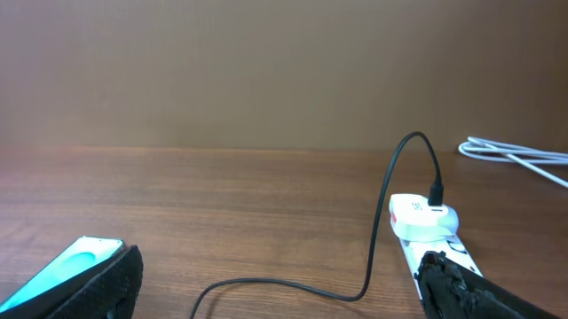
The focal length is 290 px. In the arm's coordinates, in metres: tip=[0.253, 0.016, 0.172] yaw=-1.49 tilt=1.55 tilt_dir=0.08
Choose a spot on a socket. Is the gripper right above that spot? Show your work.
Socket: at (430, 222)
Spot straight below the gripper: below the picture
Gap right in the picture ≈ 0.165 m
Gap up in the picture ≈ 0.188 m
Picture right, in the arm's axes = (cos(yaw), sin(yaw)) = (cos(-1.49), sin(-1.49)) = (0.081, -0.997)
Picture up, in the arm's axes = (-sin(yaw), cos(yaw)) = (0.997, 0.081)
Move = gap right × picture right + gap up × picture up = 0.165 × (0.081, -0.997) + 0.188 × (0.997, 0.081) = (0.201, -0.149) m
Goal = tip + move = (0.253, 0.016) + (0.201, -0.149) = (0.454, -0.133) m
Length of the move = √(0.201² + (-0.149)²) = 0.250 m
Lined up (within 0.02 m)? 0.250 ≥ 0.02, so no
